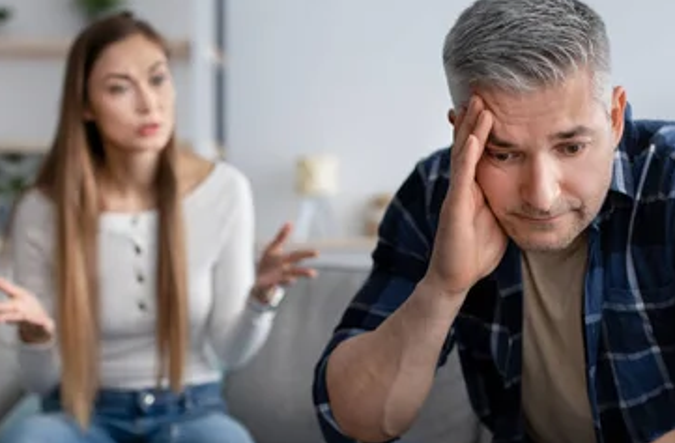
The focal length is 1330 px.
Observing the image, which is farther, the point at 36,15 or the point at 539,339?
the point at 36,15

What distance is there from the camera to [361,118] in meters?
5.15

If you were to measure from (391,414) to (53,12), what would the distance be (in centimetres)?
403

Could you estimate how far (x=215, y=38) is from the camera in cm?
519

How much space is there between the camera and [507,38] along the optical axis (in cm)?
131

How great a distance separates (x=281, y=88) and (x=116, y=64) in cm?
280

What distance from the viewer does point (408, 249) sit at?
1606 millimetres

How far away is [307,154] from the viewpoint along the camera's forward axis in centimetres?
519

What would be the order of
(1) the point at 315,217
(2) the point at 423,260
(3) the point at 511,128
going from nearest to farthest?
1. (3) the point at 511,128
2. (2) the point at 423,260
3. (1) the point at 315,217

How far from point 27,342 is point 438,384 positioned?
69 cm

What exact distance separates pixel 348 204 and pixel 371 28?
0.68m

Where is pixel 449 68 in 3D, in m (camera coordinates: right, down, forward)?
(0.12, -0.16, 1.38)

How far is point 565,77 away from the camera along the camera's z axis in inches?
51.5

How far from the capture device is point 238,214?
2.42 meters

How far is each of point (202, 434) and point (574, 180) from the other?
3.21 feet

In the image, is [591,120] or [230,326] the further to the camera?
[230,326]

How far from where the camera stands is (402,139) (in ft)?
16.8

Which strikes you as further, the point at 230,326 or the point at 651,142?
the point at 230,326

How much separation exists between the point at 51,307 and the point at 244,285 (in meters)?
0.34

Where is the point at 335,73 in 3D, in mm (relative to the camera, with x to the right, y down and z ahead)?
(-7, -571, 5164)

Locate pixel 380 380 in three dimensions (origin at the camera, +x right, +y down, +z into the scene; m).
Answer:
(0.05, 0.18, 1.46)

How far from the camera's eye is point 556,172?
1334mm

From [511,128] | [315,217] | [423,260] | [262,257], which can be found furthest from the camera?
[315,217]
